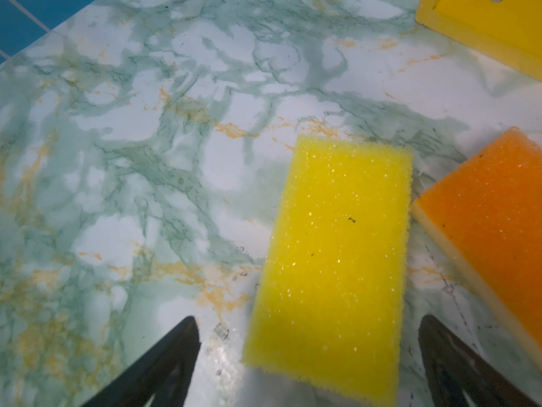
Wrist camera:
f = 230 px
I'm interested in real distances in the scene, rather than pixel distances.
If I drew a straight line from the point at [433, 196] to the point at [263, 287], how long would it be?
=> About 10.3 cm.
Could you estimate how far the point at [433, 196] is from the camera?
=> Maybe 11.6 cm.
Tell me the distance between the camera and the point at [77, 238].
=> Somewhere near 18.2 cm.
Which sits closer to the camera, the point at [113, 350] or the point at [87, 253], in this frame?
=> The point at [113, 350] is closer.
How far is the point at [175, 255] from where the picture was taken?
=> Roughly 16.0 cm from the viewpoint.
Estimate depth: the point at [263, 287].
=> Roughly 11.9 cm from the viewpoint.
